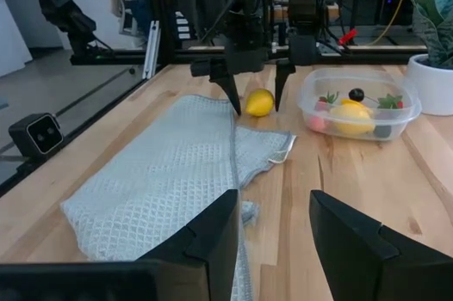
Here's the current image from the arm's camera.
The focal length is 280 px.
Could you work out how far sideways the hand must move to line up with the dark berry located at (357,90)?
16.2 centimeters to the right.
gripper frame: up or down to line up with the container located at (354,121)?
Down.
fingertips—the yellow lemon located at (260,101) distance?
34.7 centimeters.
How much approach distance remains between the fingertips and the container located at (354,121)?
25.6 centimeters.
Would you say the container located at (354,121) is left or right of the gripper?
Right.
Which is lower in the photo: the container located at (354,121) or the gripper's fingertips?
The gripper's fingertips.
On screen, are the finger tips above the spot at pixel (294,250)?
Yes.
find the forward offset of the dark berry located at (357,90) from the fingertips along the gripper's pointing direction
38.4 centimeters.
